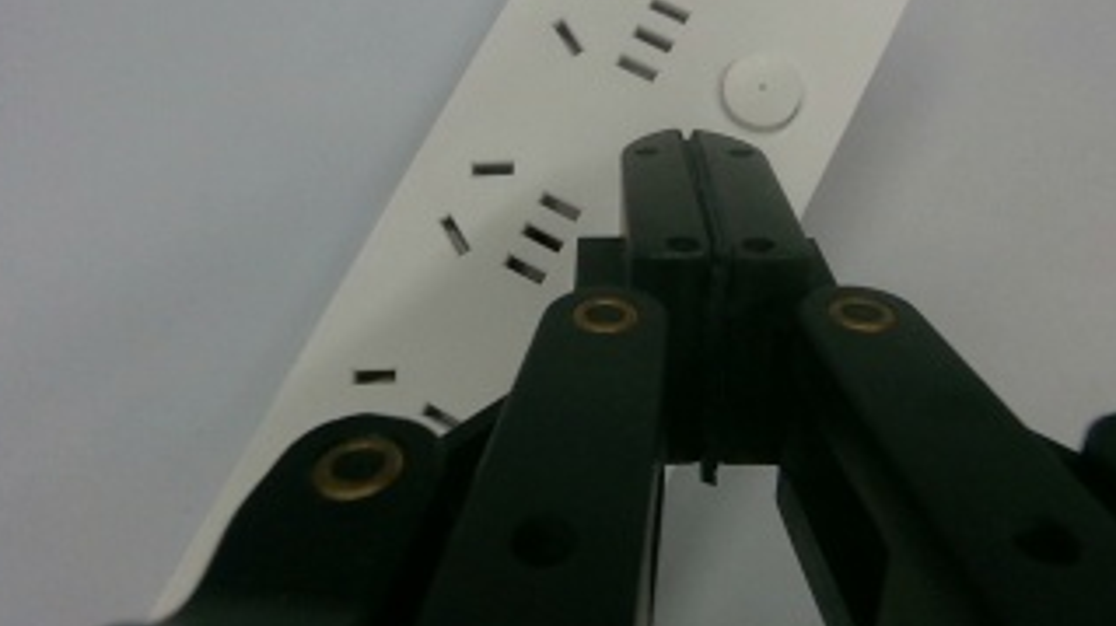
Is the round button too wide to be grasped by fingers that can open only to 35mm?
no
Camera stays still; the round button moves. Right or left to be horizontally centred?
left
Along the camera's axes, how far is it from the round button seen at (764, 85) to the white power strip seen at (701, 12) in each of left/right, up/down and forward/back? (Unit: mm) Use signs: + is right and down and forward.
[-11, -15, +5]
